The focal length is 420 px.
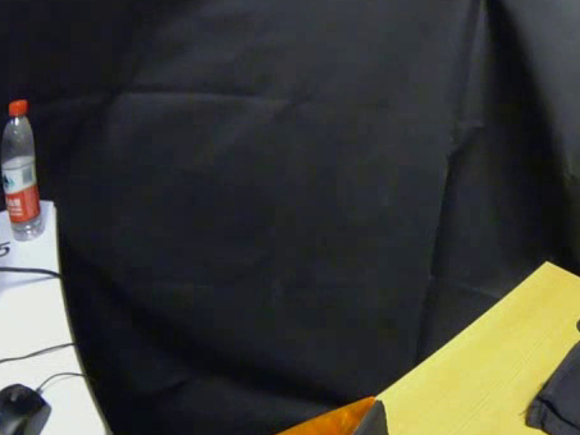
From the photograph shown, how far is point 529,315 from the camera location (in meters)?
0.449

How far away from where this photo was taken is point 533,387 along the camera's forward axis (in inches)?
13.01

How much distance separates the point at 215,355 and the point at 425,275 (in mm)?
467

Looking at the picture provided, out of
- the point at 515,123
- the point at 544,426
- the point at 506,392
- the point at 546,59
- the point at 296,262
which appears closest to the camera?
the point at 544,426

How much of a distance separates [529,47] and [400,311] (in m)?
0.612

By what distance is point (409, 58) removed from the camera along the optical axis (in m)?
0.598

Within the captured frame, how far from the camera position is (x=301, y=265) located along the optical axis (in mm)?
725

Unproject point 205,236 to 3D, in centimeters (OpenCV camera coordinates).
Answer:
(-14.6, 3.1, 68.4)

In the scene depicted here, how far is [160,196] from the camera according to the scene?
0.644 m

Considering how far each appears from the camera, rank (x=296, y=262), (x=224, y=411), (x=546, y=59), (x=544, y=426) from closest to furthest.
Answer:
1. (x=544, y=426)
2. (x=546, y=59)
3. (x=296, y=262)
4. (x=224, y=411)

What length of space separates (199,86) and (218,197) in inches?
7.69

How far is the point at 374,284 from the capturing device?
0.756m

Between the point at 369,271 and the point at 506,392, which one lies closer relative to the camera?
the point at 506,392

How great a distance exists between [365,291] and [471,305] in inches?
9.03

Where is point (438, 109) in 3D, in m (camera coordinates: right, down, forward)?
(0.235, -0.210, 0.636)

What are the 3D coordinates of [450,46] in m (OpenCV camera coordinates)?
(0.231, -0.327, 0.593)

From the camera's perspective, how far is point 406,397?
0.341 m

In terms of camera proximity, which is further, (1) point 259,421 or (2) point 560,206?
(1) point 259,421

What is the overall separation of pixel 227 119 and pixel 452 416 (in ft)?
1.734

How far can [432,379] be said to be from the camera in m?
0.360

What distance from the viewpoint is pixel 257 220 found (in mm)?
684

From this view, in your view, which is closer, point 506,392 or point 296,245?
point 506,392

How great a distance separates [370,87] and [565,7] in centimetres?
34.9
